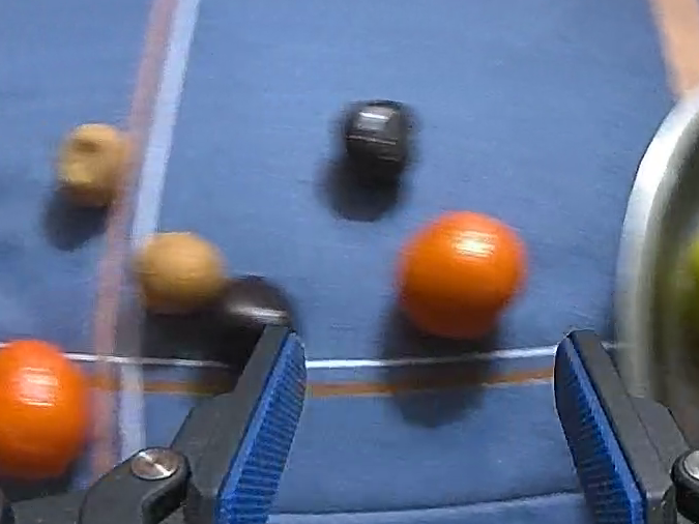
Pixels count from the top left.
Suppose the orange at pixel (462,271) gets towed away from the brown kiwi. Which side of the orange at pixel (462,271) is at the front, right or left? Right.
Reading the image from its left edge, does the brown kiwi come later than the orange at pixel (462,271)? No.
